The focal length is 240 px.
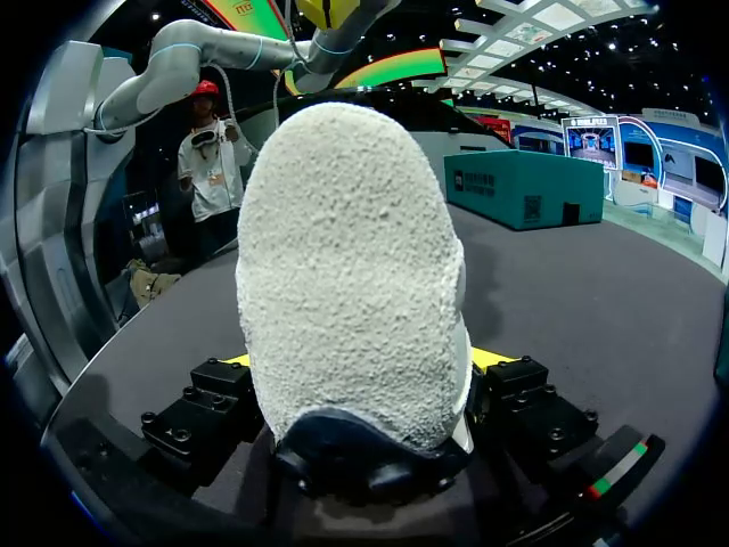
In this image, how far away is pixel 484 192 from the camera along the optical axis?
1.480 ft

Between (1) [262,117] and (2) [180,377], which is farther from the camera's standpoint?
(1) [262,117]

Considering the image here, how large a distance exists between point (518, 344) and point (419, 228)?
136 mm

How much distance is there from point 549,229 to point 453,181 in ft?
1.050

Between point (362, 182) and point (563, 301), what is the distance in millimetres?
215

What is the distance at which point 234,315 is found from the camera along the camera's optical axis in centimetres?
22.1

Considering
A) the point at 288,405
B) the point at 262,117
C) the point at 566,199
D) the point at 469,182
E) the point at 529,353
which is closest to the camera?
the point at 288,405

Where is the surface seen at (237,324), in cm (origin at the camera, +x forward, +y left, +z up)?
(20.3, 12.7, -6.0)

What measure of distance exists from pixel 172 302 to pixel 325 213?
355mm

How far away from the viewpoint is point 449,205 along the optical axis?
2.081 ft

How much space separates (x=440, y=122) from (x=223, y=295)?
2.841 m

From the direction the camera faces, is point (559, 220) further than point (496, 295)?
Yes

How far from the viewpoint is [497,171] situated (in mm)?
387

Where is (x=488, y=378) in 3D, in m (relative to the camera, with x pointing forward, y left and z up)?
(0.072, -0.042, -0.042)

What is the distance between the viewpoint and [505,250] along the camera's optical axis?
0.294 m

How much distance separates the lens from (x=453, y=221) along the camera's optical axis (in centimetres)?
46.3

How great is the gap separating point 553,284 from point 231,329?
318mm

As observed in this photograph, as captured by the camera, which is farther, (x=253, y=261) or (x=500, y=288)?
(x=500, y=288)

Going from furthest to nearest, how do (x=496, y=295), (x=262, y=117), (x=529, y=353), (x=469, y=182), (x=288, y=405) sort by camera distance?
(x=262, y=117) > (x=469, y=182) > (x=496, y=295) > (x=529, y=353) > (x=288, y=405)

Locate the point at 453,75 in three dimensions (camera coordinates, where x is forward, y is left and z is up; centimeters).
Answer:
(452.5, -214.3, 474.8)

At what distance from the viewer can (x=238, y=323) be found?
0.673ft

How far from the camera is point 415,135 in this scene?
2.330m

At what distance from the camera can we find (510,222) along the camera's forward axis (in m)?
0.375
